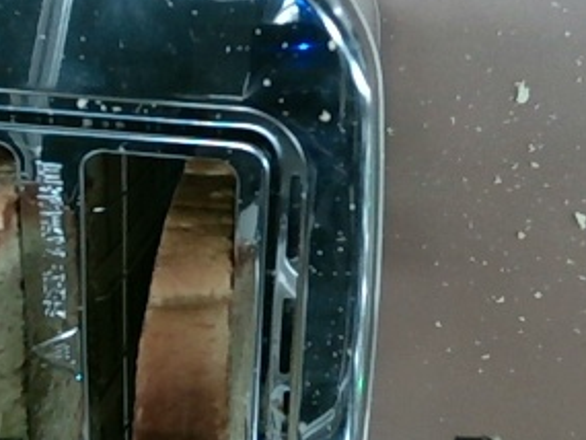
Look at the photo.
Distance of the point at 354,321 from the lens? ~0.192 meters.
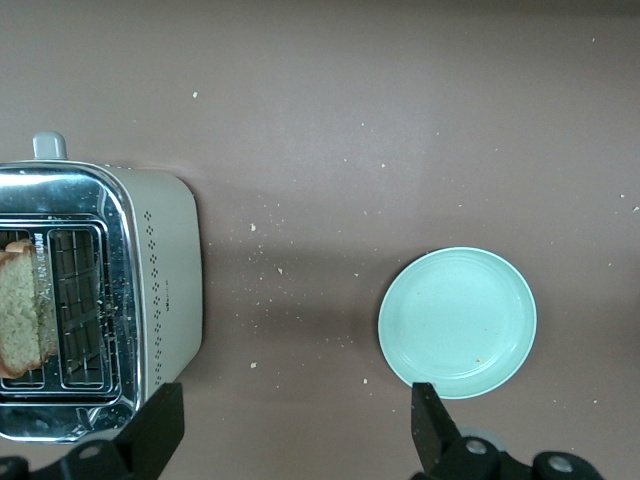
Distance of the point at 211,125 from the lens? ~0.478 meters.
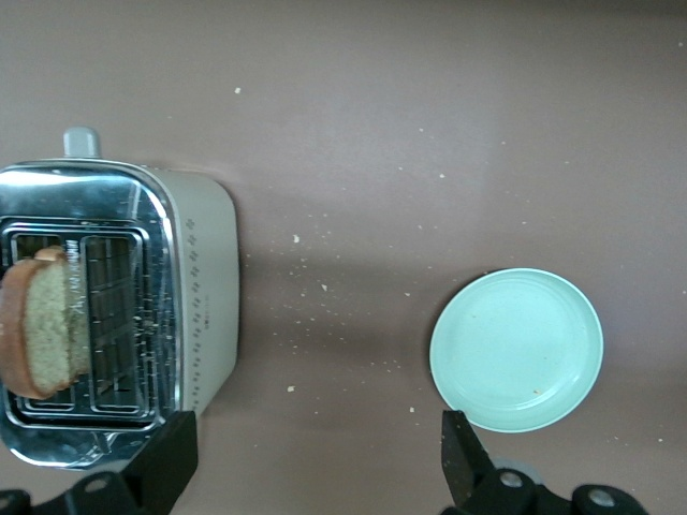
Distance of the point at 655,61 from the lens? ~0.449 meters.
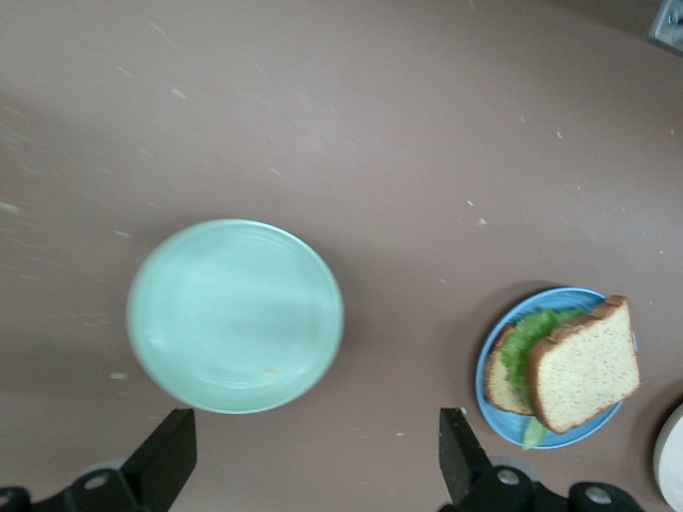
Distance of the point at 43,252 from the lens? ~0.383 meters.
